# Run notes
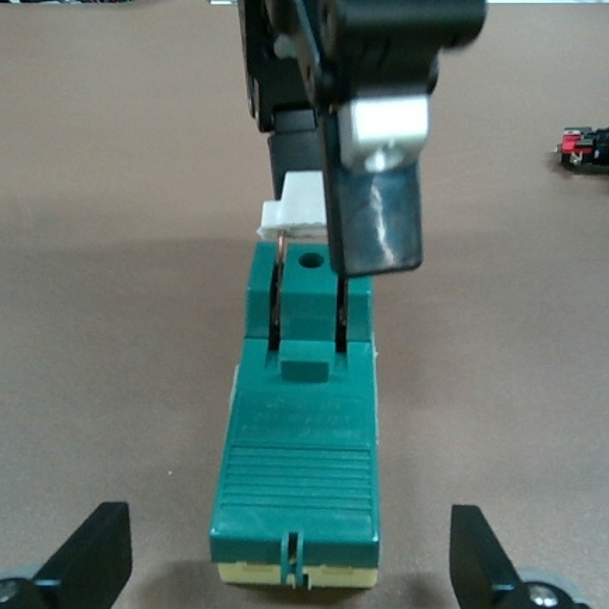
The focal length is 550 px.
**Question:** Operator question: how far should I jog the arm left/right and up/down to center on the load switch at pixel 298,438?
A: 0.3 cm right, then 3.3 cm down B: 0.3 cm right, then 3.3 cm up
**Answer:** B

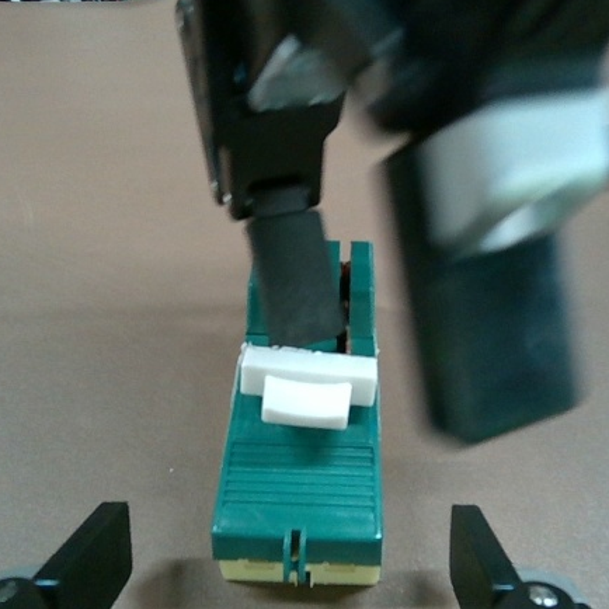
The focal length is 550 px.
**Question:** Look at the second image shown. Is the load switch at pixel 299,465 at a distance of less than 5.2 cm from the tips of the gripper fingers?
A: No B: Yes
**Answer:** B

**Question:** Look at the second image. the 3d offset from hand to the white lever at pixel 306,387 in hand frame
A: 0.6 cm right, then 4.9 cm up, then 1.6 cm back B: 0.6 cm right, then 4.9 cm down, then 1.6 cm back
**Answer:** A

